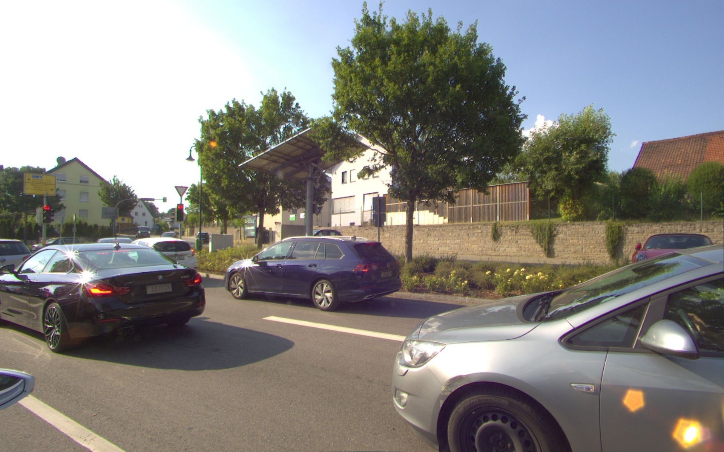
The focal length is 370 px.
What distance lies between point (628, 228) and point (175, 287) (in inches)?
800

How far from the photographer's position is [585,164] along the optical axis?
787 inches

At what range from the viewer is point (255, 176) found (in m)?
19.4

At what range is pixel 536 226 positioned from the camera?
2155 centimetres

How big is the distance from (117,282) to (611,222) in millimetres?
21080

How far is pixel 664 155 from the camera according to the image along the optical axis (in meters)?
34.3

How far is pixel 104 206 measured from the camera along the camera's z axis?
49.7 metres

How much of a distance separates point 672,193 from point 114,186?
63.3 m

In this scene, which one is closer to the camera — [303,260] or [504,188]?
[303,260]

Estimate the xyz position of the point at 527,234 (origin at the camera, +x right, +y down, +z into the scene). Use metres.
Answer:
(9.78, 0.06, 21.90)

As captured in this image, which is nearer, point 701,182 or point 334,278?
point 334,278

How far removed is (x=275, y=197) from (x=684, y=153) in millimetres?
36877

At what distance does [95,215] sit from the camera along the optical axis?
60580 mm

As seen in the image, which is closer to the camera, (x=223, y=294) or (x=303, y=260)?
(x=303, y=260)

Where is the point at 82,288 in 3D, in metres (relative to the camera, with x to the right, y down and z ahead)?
(-3.48, 0.67, 4.59)

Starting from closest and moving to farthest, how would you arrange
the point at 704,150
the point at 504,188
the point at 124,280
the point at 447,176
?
1. the point at 124,280
2. the point at 447,176
3. the point at 504,188
4. the point at 704,150

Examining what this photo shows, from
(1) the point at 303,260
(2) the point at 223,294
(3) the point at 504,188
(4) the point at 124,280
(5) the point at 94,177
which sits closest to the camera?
(4) the point at 124,280

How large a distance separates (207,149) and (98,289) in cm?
1310

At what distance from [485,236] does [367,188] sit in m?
18.2

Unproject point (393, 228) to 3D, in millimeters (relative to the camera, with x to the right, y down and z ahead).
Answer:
(2561, -330, 30232)

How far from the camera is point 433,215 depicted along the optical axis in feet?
99.4

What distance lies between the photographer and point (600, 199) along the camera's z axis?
2497 centimetres

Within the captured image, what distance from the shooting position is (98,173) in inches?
2404
